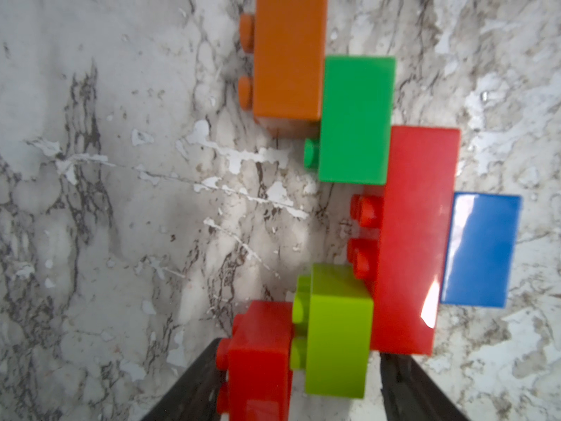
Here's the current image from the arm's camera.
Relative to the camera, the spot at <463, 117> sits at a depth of 3.4 in.
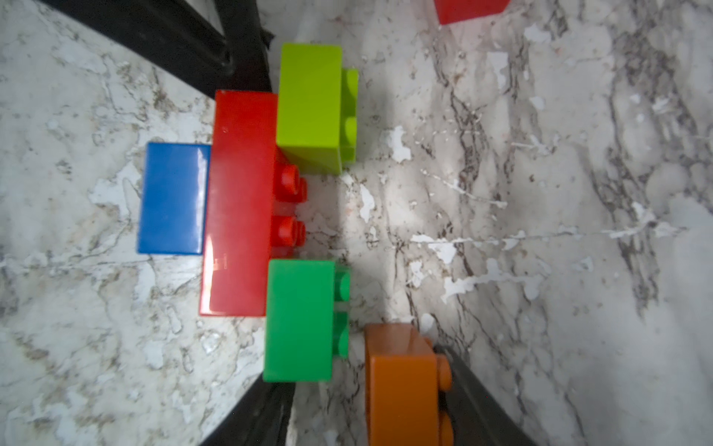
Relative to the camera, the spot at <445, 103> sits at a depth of 4.4 in.
